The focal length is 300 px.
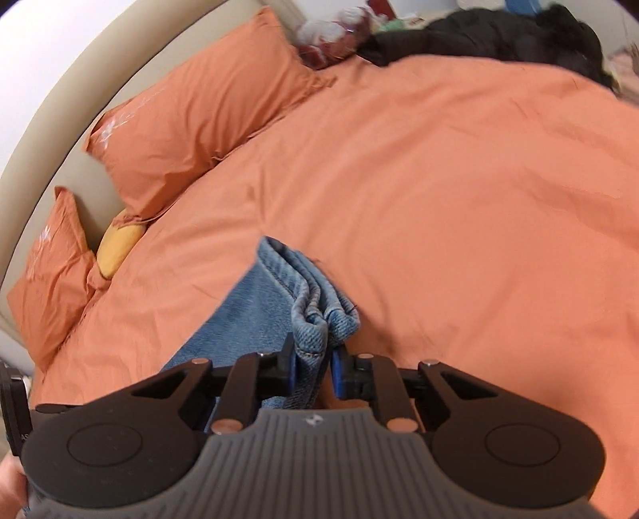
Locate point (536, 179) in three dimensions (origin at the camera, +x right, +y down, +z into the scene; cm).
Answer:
(16.4, -6.9, 17.4)

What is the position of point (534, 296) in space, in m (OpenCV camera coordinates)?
(0.122, 0.015, 0.138)

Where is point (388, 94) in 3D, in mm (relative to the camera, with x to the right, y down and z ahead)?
(104, -268, 389)

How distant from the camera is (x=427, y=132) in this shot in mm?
279

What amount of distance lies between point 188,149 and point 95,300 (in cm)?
50.0

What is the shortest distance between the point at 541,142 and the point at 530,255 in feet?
0.405

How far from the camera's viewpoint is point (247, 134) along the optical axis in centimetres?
64.8

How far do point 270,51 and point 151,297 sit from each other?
2.080ft

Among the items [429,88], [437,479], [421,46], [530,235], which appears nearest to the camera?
[437,479]

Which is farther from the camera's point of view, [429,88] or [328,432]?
[429,88]

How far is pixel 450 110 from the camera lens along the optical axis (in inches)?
11.13

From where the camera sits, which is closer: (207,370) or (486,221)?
(207,370)

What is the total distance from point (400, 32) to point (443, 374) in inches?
25.51

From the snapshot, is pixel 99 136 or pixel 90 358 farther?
pixel 99 136

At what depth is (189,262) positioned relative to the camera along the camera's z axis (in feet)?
1.352

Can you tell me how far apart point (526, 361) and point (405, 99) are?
365mm

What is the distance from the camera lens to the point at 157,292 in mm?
423

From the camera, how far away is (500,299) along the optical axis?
15.0 cm

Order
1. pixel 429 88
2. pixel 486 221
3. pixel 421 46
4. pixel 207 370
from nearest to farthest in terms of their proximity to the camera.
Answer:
pixel 207 370 < pixel 486 221 < pixel 429 88 < pixel 421 46

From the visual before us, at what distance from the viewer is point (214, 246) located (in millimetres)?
392

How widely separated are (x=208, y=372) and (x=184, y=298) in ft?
1.017

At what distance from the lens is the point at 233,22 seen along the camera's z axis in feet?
2.210

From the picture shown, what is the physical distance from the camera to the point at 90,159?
71.1cm
